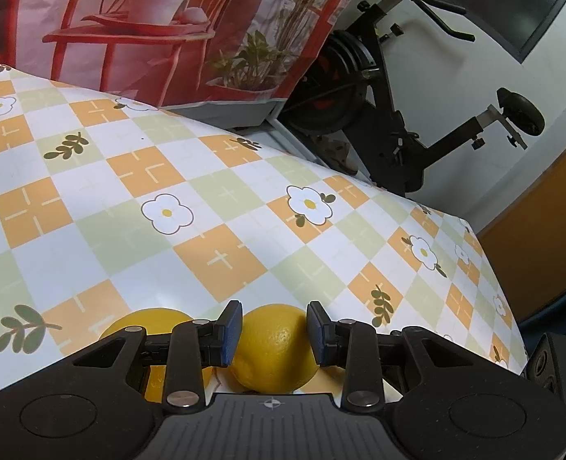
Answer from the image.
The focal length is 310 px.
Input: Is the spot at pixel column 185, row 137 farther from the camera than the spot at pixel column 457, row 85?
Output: Nope.
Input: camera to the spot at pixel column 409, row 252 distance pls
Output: Depth: 366 millimeters.
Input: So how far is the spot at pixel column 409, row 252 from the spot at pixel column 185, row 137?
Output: Somewhere around 300 millimeters.
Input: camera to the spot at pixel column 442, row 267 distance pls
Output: Depth: 385 millimeters.
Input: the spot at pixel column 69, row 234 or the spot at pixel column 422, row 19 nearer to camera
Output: It's the spot at pixel column 69, row 234.
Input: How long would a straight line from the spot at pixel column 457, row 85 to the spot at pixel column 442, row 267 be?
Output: My estimate is 1105 millimeters.
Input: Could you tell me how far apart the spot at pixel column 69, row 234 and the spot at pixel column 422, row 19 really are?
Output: Best guess: 1508 millimeters.
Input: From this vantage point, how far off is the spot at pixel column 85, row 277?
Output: 170 millimeters, roughly.
